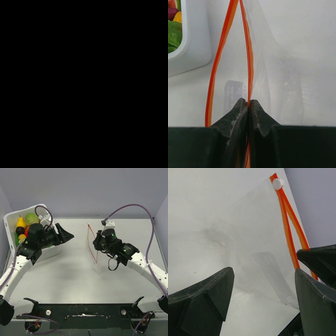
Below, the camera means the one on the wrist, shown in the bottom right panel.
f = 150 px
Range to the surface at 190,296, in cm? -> That's 8 cm.
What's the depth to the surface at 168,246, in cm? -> 37 cm.
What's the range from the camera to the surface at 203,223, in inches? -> The surface at 203,223 sits about 17 in away.
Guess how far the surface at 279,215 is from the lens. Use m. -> Depth: 0.67 m.
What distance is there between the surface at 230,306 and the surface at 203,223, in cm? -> 24 cm or so.
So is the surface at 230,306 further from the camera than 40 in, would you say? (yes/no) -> No.
